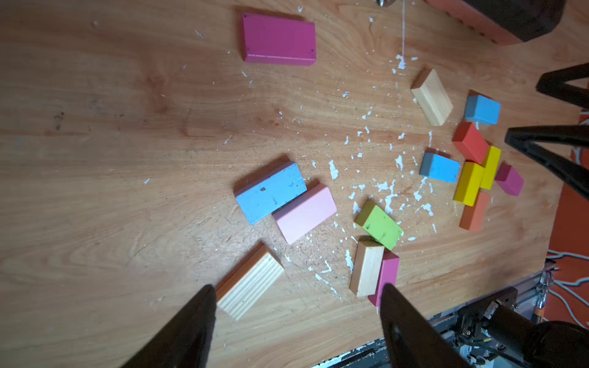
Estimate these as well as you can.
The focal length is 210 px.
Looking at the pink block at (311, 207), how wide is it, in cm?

3.3 centimeters

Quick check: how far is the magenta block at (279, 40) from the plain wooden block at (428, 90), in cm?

18.1 centimeters

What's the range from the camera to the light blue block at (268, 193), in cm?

18.1 centimeters

